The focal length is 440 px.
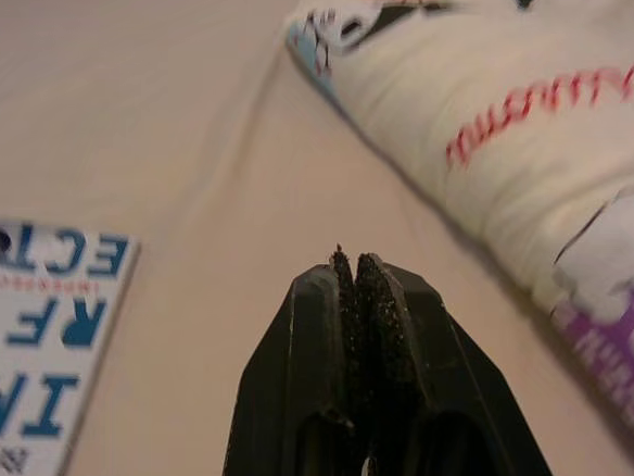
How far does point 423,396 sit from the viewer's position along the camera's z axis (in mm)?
61

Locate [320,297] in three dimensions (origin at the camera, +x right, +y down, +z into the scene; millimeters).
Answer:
(1, 10, 76)

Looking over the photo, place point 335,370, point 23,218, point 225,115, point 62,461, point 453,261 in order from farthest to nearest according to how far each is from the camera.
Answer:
point 225,115, point 23,218, point 453,261, point 62,461, point 335,370

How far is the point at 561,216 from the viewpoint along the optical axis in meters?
0.26

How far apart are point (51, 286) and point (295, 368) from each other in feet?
1.15

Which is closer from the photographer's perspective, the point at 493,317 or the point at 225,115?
the point at 493,317

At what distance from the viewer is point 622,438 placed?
0.26 meters

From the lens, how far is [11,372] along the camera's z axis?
0.991 feet

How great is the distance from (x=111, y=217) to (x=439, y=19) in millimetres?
338

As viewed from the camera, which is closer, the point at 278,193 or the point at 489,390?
the point at 489,390

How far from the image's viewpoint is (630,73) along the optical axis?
0.29m

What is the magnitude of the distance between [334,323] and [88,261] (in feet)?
1.15

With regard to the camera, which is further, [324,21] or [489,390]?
[324,21]

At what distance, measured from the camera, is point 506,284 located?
12.86 inches

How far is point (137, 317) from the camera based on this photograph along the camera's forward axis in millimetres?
337

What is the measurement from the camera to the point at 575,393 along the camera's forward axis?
0.901 ft

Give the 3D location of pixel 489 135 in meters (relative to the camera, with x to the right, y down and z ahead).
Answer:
(0.117, -0.070, 0.302)

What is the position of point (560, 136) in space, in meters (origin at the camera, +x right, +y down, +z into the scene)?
(0.150, -0.063, 0.274)

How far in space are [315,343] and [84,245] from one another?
0.36 m

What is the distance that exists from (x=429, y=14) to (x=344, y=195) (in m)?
0.17

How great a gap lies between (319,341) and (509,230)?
253 mm

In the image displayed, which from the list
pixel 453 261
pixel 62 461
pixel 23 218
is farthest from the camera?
pixel 23 218

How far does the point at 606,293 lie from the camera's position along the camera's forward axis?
0.23m
